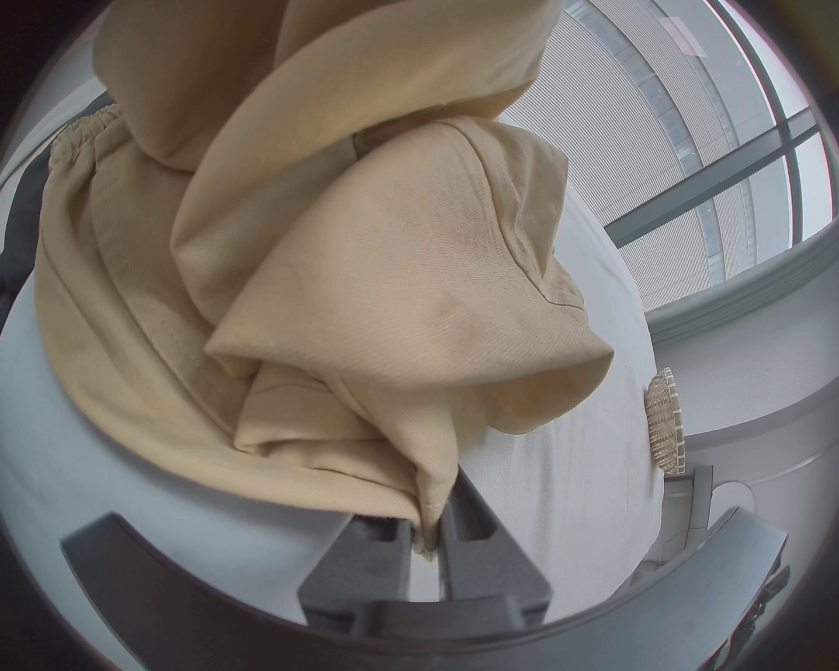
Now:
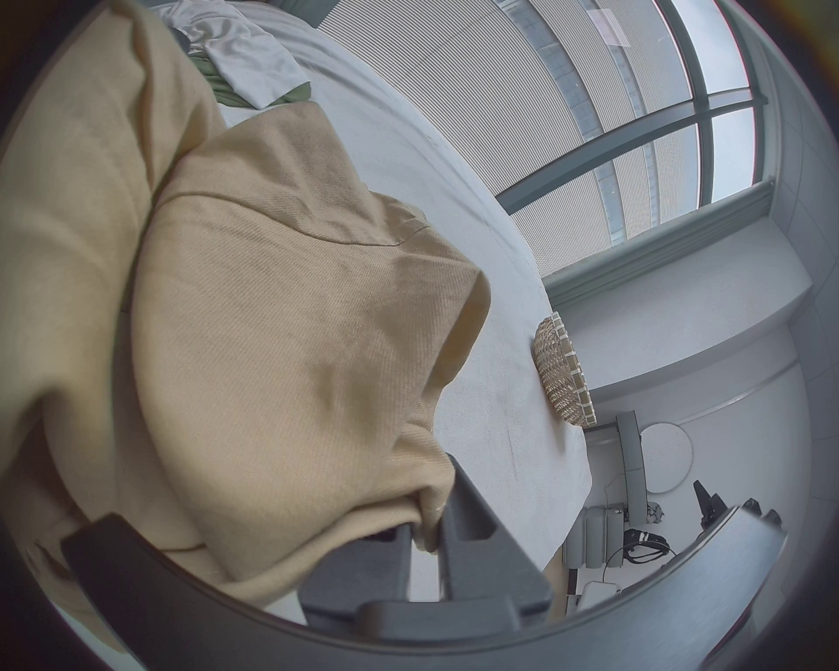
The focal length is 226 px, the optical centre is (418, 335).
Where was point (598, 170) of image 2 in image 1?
[700, 207]
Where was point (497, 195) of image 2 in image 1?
[607, 229]
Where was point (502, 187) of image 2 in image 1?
[610, 218]
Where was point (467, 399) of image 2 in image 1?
[615, 447]
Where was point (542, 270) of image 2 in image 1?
[642, 306]
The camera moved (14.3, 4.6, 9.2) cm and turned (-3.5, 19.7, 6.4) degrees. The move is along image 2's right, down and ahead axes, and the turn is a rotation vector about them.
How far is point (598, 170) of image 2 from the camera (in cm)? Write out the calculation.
In image 1: (700, 207)
Lens distortion: too large to triangulate
Depth by eye ≈ 87.7 cm
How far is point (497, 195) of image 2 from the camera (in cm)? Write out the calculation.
In image 1: (607, 229)
Lens distortion: too large to triangulate
Depth by eye ≈ 121.4 cm
